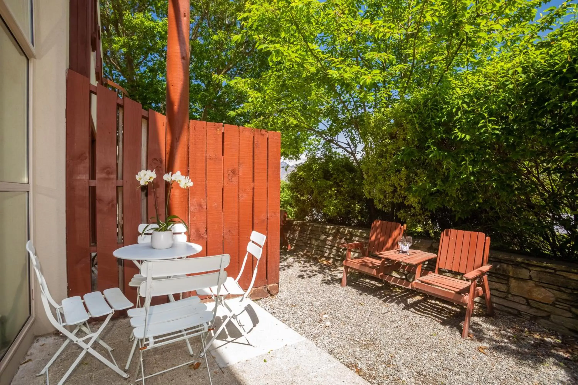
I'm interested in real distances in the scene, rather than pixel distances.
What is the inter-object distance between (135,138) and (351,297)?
3406 millimetres

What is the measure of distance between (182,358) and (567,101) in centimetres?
422

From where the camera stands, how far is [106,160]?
293 centimetres

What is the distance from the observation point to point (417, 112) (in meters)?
4.18

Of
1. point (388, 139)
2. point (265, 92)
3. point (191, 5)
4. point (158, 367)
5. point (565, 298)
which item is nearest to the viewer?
point (158, 367)

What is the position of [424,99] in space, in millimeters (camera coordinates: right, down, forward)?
(1948, -1341, 4086)

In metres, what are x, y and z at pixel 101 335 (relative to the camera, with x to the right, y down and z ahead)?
(-1.80, 1.37, 2.73)

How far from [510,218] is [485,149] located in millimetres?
1035

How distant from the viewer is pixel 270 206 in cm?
397

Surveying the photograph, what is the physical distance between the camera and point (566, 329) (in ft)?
9.87

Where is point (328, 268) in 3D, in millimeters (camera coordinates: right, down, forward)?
(747, 1455, 5434)

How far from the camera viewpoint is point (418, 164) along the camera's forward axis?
4.31 m

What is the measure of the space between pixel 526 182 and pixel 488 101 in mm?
1067

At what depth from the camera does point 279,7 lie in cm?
450

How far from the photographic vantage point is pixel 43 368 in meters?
2.20

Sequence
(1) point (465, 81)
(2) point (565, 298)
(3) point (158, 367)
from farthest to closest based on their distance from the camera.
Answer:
(1) point (465, 81) > (2) point (565, 298) > (3) point (158, 367)

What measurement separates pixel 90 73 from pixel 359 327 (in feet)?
17.7

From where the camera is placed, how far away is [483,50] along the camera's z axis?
486cm

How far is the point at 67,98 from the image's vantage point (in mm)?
2756

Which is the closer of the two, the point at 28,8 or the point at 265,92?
the point at 28,8

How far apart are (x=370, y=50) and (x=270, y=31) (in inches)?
78.6

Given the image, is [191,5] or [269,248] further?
[191,5]

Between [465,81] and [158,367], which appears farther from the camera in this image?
[465,81]
